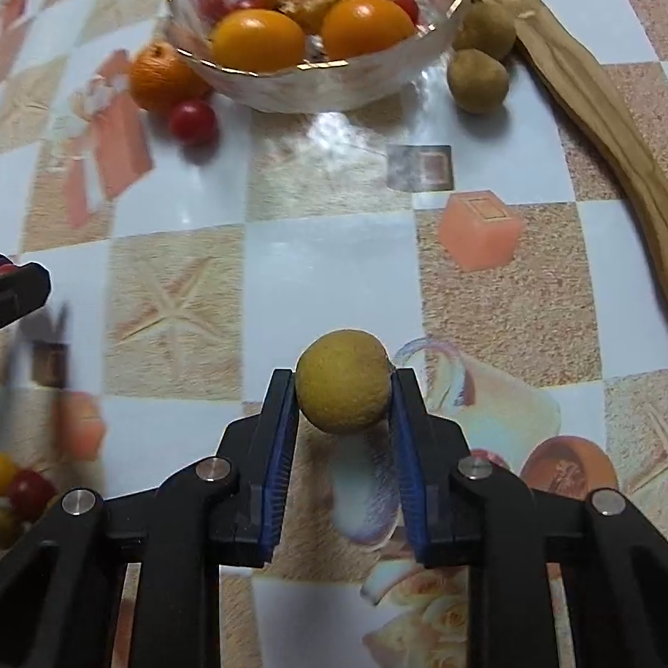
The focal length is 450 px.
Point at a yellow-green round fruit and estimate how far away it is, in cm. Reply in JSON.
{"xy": [345, 371], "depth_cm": 10.4}
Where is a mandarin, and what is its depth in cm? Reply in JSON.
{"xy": [361, 25], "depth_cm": 14.5}
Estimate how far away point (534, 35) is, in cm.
16.0
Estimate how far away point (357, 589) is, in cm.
12.7
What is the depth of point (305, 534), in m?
0.14
